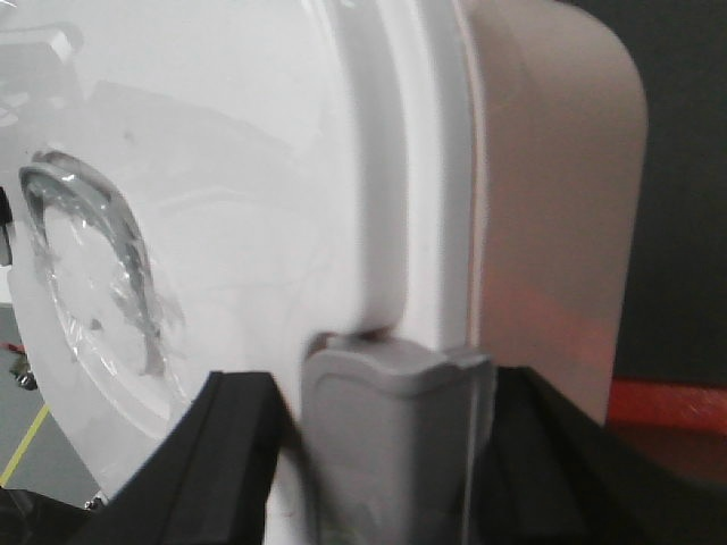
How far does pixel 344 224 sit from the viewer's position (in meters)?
0.09

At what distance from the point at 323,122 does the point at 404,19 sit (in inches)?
0.71

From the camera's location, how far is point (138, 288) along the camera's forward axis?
0.16m

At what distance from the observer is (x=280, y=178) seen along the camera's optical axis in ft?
0.31

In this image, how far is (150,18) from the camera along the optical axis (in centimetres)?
10.7

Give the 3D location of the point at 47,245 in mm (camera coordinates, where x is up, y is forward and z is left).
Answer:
(2, 204, 114)

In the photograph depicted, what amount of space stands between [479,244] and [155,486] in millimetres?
58

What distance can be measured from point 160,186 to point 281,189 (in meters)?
0.04

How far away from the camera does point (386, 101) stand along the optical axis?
0.08 metres

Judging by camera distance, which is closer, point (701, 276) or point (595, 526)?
point (595, 526)

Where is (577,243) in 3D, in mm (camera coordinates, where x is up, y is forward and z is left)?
(2, 106, -40)

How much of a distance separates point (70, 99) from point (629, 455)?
0.15m

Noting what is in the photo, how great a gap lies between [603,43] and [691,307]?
1.076ft

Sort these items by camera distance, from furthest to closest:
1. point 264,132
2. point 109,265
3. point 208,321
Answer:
point 109,265, point 208,321, point 264,132

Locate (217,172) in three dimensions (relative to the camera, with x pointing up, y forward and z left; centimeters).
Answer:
(1.5, 10.8, 2.8)

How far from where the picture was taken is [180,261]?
0.432ft

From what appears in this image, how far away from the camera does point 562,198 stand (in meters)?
0.10

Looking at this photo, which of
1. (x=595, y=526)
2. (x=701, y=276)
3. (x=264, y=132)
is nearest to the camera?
(x=595, y=526)

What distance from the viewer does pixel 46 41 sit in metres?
0.14

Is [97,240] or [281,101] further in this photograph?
[97,240]

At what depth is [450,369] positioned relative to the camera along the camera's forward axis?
8.1 centimetres

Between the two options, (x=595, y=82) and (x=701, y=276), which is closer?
(x=595, y=82)

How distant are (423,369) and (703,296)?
0.37 m
